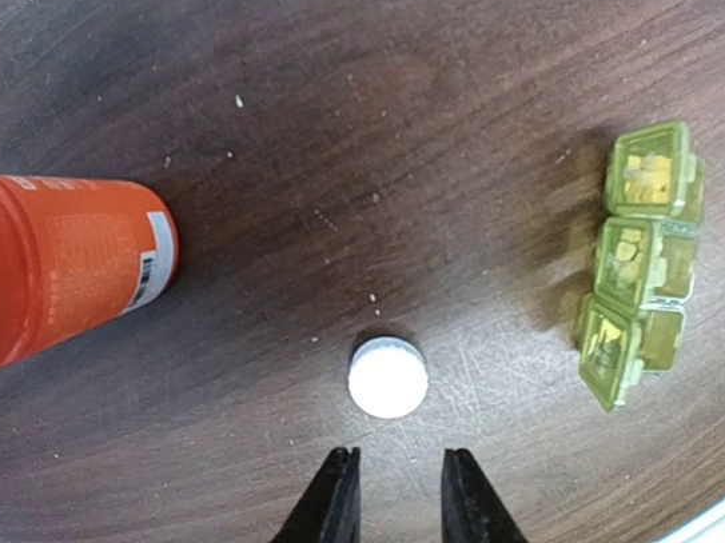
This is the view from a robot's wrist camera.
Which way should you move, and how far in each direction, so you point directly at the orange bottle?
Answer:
91 millimetres to the left / 42 millimetres up
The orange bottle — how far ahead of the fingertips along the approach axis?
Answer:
approx. 23 millimetres
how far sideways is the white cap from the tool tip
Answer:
4 millimetres to the left
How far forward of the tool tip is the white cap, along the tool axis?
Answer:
approx. 60 millimetres
